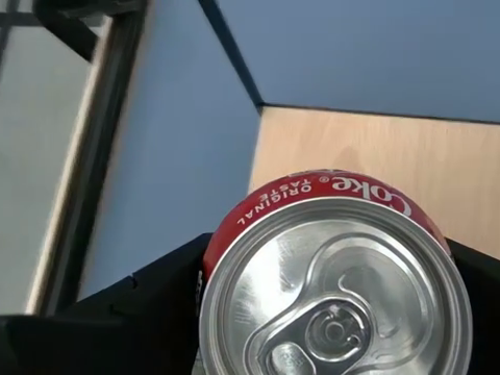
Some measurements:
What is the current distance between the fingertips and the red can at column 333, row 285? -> 0.04 meters
